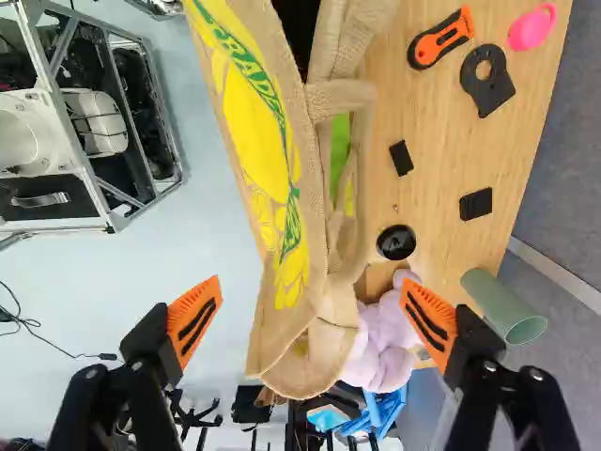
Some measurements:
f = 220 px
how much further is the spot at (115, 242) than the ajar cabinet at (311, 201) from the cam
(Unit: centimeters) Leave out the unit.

can't see any ajar cabinet

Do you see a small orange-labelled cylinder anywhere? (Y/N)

N

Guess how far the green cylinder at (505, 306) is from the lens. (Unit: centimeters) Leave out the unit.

47.2

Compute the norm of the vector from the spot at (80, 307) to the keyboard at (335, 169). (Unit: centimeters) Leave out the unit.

keyboard not found

